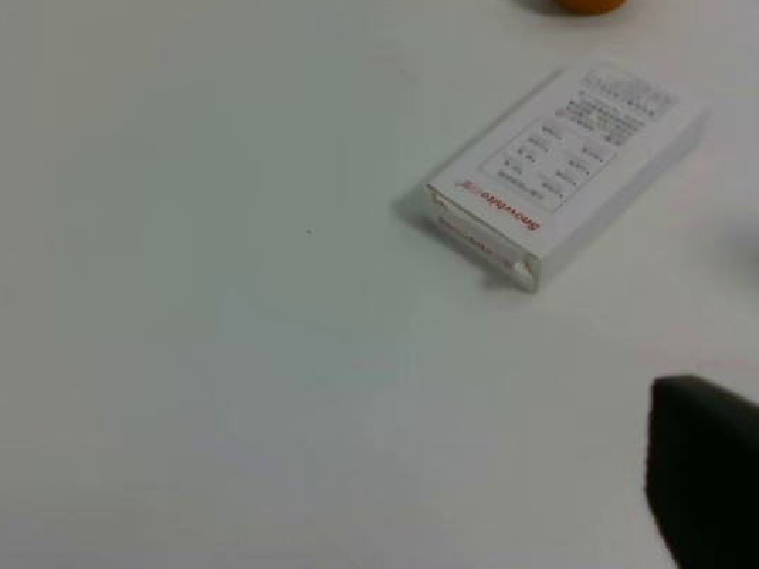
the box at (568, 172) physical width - 82mm
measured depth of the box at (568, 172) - 457mm
